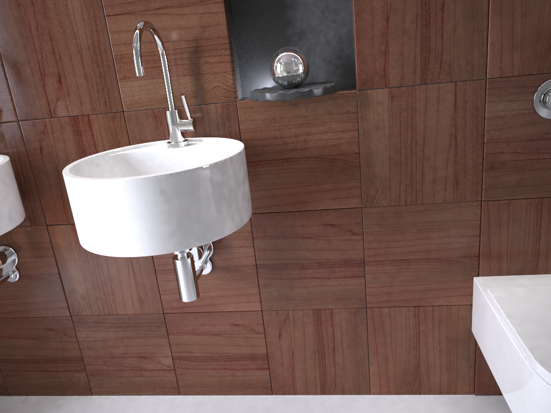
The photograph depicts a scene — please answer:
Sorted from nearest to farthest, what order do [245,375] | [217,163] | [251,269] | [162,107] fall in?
[217,163] → [162,107] → [251,269] → [245,375]

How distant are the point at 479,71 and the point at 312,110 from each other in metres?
0.42

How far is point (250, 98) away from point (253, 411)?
38.0 inches

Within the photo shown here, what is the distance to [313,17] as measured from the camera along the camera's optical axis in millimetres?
1284

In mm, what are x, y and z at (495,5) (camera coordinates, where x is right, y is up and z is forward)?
(516, 472, 1118)

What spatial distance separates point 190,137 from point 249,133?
163 mm

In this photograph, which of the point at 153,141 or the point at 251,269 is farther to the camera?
the point at 251,269

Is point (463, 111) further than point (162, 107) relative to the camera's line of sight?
No

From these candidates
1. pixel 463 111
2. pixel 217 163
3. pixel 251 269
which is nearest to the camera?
pixel 217 163

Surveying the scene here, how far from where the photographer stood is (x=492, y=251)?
1.32 metres

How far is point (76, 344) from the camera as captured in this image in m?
1.59

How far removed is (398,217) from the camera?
132 cm

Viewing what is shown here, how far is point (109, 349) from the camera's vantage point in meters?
1.58

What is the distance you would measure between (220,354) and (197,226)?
0.70 m

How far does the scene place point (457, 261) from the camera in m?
1.34

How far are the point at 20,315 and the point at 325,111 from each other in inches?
46.9

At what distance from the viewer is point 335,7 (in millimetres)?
1270

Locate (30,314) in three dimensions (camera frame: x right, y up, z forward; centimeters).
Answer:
(-80, -36, 157)

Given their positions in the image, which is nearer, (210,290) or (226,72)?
(226,72)

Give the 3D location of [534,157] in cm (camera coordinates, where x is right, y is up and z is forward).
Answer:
(66, 13, 122)

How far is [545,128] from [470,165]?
195 mm

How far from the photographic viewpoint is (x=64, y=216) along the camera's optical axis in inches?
56.5

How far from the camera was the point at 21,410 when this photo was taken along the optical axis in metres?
1.62
